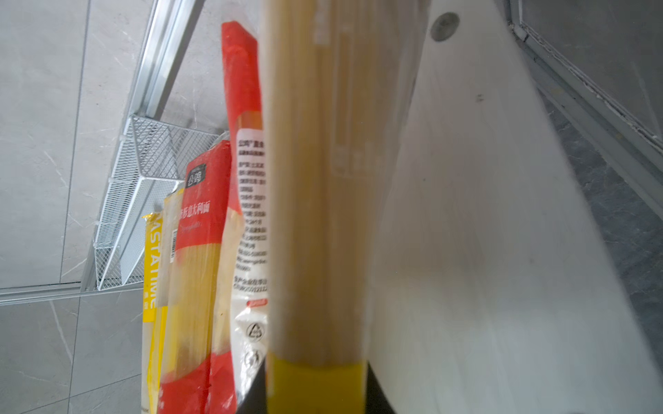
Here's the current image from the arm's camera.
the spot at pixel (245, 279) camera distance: 0.14 m
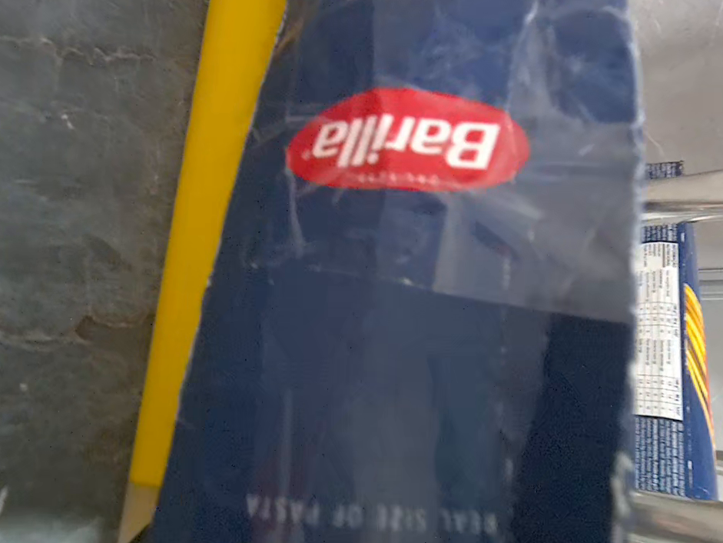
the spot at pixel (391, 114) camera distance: 0.07 m
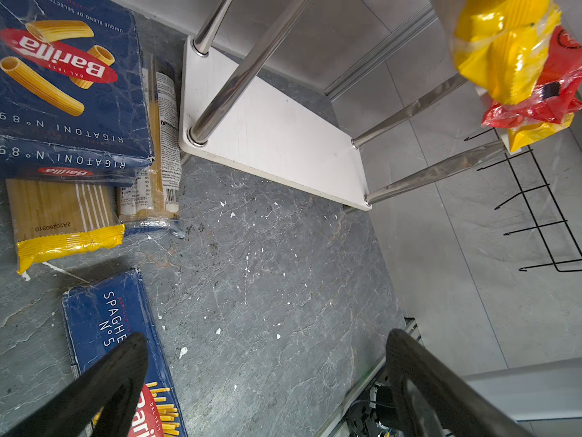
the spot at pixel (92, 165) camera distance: 0.21 m
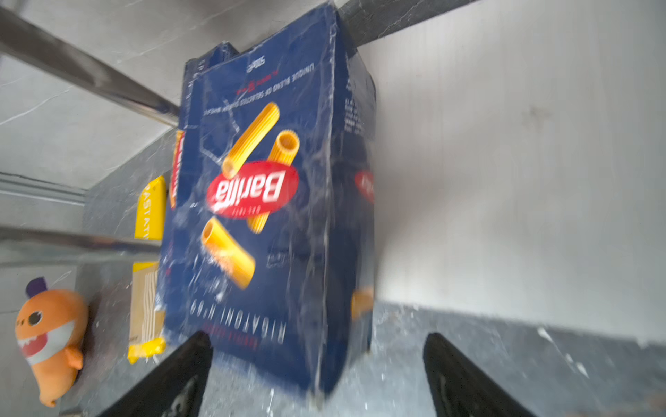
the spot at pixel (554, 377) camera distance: 0.16 m
